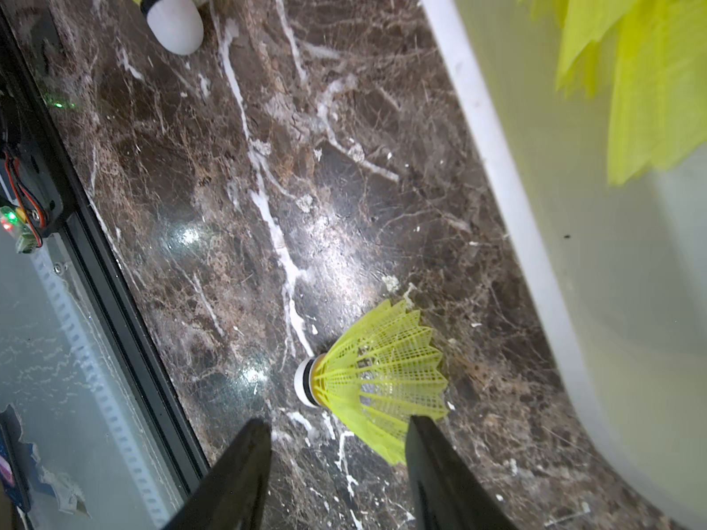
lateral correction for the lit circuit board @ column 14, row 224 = left
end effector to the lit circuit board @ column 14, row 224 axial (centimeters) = 18.9
